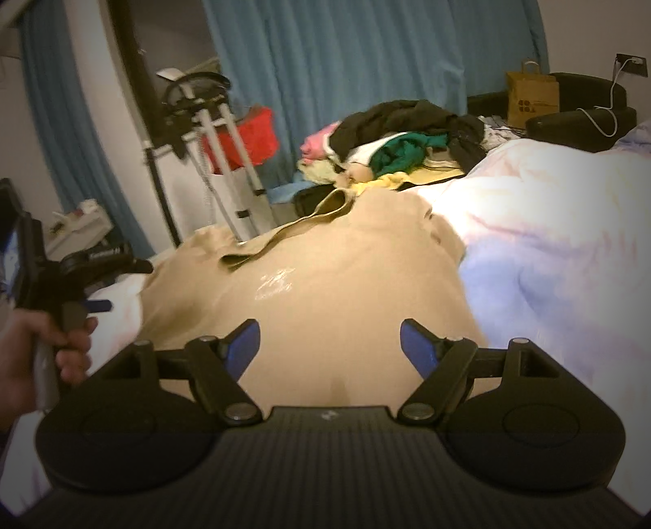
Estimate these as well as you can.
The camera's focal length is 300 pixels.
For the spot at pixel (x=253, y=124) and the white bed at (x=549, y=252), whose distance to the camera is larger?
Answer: the spot at pixel (x=253, y=124)
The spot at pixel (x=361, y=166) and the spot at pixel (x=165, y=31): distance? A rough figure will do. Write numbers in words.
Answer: one hundred forty-eight centimetres
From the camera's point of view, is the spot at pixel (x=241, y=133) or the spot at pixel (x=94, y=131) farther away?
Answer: the spot at pixel (x=94, y=131)
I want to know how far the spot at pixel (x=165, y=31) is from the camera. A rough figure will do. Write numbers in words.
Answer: one hundred twenty-two centimetres
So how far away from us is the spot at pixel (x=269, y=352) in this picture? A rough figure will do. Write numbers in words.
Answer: thirty-one centimetres
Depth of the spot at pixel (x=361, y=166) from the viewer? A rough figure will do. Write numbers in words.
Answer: one hundred six centimetres
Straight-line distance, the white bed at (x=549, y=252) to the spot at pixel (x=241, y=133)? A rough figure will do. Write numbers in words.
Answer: one hundred seven centimetres
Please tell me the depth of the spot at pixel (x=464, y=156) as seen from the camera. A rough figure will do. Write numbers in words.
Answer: ninety-seven centimetres
